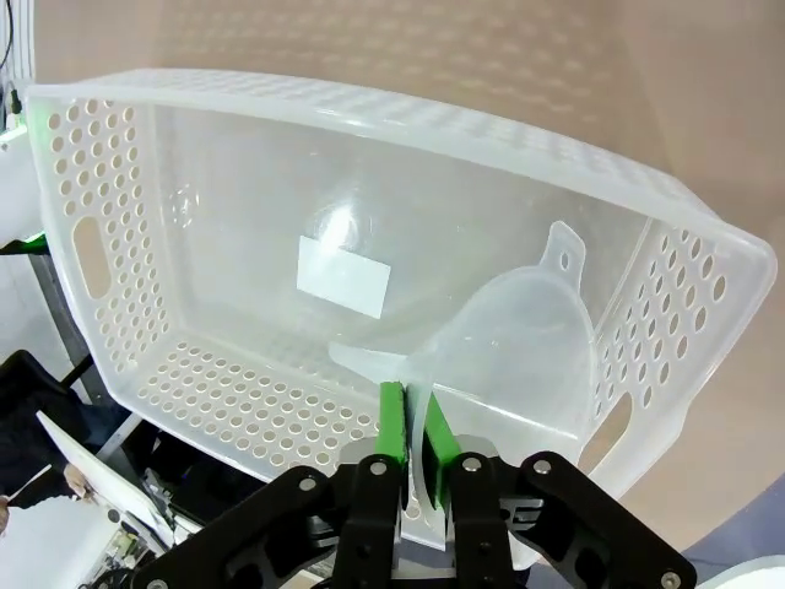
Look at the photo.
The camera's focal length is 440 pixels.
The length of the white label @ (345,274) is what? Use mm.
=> The object referred to as the white label @ (345,274) is roughly 51 millimetres long.
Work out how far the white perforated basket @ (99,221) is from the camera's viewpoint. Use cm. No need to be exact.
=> The z-distance from the camera to the white perforated basket @ (99,221) is 19 centimetres.
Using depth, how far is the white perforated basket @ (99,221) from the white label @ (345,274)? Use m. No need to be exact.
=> Between the white perforated basket @ (99,221) and the white label @ (345,274), the distance is 0.14 metres.
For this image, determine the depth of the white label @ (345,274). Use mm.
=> The z-distance from the camera to the white label @ (345,274) is 232 millimetres.
